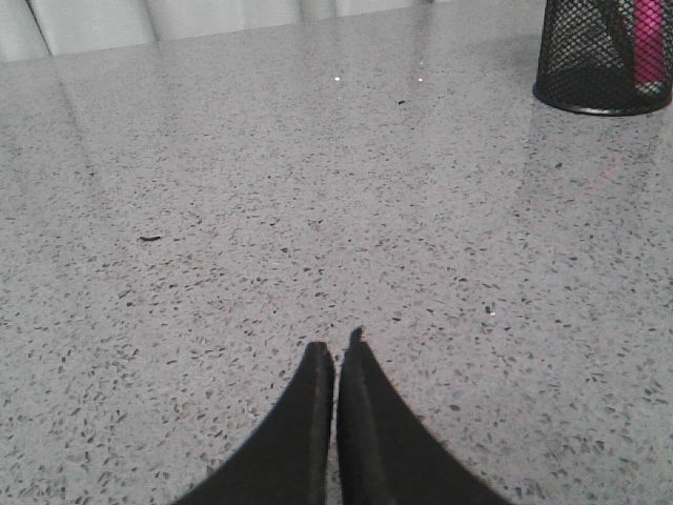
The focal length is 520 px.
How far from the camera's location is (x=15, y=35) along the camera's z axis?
524 mm

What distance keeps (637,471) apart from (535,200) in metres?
0.135

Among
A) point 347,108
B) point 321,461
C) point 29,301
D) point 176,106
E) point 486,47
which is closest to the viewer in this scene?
point 321,461

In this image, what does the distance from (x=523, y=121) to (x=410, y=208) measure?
11.8 centimetres

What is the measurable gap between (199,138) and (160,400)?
0.694 ft

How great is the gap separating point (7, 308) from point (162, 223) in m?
0.074

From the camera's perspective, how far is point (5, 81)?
0.483m

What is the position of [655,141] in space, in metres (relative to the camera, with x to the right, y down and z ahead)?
(0.171, -0.048, 0.281)

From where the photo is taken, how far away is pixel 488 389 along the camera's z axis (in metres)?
0.163

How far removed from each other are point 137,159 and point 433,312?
0.727 feet

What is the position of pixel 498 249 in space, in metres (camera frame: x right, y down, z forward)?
(0.068, 0.008, 0.218)

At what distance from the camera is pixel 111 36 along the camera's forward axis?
1.770ft

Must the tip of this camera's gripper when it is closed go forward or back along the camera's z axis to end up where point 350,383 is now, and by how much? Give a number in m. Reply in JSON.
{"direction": "back", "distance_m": 0.024}

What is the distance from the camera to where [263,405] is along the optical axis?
165 millimetres

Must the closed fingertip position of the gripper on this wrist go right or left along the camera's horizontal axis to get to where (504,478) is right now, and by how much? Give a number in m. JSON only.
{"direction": "right", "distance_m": 0.045}

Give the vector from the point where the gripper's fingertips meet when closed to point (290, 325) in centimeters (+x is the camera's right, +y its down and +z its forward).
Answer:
(-1.7, 0.2, 7.7)

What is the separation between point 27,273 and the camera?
0.235 m

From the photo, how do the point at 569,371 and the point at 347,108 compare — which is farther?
the point at 347,108

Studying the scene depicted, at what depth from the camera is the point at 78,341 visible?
196 millimetres

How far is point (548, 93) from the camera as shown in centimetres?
33.3

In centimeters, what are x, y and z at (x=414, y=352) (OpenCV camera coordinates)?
(2.6, 4.1, 17.7)

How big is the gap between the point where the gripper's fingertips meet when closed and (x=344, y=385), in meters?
0.022

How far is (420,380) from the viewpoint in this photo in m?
0.168

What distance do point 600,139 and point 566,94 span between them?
4.8cm

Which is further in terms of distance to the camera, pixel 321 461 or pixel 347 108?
pixel 347 108

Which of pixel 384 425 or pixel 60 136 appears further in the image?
pixel 60 136

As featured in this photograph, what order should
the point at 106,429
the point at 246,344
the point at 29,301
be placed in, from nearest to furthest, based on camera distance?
the point at 106,429
the point at 246,344
the point at 29,301
